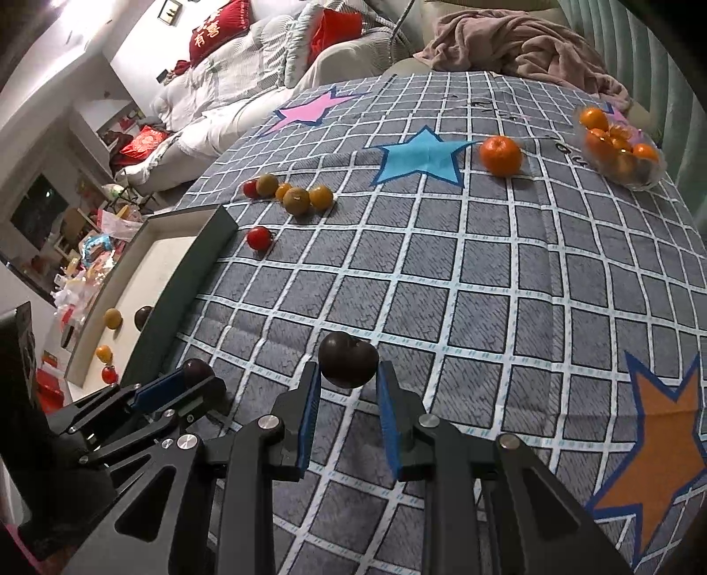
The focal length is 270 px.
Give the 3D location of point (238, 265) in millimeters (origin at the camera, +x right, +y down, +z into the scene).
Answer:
(-99, -34, 235)

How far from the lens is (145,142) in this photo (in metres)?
1.70

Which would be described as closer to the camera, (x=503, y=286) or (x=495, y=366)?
(x=495, y=366)

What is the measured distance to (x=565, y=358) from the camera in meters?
0.12

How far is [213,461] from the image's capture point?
6.1 cm

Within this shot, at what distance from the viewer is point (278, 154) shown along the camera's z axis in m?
0.35

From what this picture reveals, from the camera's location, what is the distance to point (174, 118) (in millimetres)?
1752

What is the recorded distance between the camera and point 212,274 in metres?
0.25

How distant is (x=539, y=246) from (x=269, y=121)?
21.53 inches

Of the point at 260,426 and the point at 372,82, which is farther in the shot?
the point at 372,82

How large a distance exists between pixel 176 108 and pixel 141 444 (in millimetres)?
2890

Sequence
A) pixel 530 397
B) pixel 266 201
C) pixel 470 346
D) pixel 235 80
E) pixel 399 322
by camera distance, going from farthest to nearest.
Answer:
1. pixel 235 80
2. pixel 266 201
3. pixel 399 322
4. pixel 470 346
5. pixel 530 397

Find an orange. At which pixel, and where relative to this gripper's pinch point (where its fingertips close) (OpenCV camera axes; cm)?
[500, 156], offset (12.8, -15.9, 4.8)

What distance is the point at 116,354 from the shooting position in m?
0.24

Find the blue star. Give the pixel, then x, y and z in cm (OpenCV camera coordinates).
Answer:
[420,155], at (7.3, -14.5, 23.5)

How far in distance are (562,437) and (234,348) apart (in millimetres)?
222

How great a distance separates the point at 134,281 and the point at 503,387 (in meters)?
0.44

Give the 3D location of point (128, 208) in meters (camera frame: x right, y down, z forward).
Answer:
(-0.758, -0.326, 0.675)

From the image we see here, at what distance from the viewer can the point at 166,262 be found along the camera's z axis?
29.0cm
